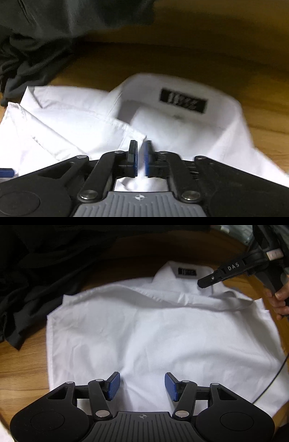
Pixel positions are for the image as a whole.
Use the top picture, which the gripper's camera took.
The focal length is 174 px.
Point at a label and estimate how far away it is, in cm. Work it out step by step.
Location: (182, 103)
Opposite edges: (159, 94), (205, 107)
Size in pixels = sqrt((205 - 159)^2 + (107 - 94)^2) = 48 px
Real size: about 5.3 cm
Distance = focal length * real size / size in pixels = 174 * 5.3 / 48 = 19.2 cm
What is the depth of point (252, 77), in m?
0.192
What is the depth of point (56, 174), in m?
0.070
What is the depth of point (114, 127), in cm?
16.2
